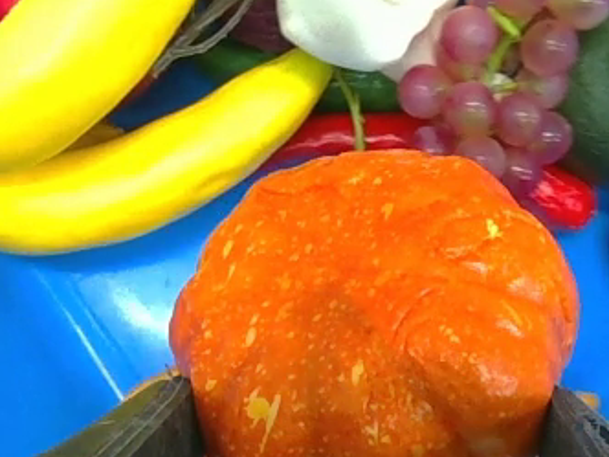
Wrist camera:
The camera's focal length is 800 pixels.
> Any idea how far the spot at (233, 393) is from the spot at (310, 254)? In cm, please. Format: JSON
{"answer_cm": 2.8}
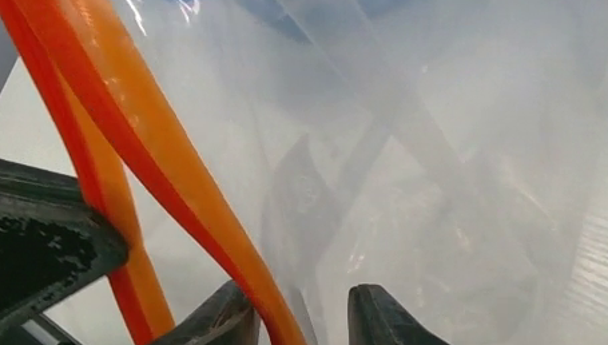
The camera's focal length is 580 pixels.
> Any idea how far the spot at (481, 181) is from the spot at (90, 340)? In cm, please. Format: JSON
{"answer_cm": 30.3}
